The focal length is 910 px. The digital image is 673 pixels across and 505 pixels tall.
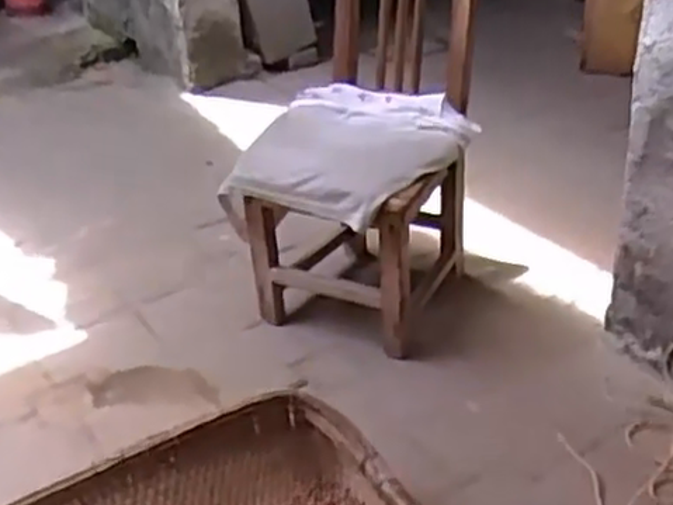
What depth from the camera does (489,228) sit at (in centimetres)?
206.6

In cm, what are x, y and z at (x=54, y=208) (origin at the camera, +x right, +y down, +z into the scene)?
(-69.2, -9.9, 225.1)

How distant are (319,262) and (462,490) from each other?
0.697m

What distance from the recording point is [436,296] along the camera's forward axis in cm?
177.5

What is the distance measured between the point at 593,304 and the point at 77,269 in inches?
43.44

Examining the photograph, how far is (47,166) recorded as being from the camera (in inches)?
100.13

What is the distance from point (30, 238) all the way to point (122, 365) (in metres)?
0.592

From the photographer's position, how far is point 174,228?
84.06 inches

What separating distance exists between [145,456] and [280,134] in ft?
2.352

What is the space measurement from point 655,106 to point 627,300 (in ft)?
1.219

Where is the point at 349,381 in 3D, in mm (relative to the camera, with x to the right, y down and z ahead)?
(21, 230, 1574)

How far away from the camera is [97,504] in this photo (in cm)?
120.5

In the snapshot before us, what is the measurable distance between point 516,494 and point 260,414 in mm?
400

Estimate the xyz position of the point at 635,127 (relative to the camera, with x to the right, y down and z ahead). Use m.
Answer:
(0.469, -0.191, 1.446)

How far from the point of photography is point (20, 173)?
98.82 inches

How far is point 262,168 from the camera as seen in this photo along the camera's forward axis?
1.658 metres

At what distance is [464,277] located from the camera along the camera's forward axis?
6.074ft

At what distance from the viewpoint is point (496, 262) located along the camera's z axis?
6.228 ft
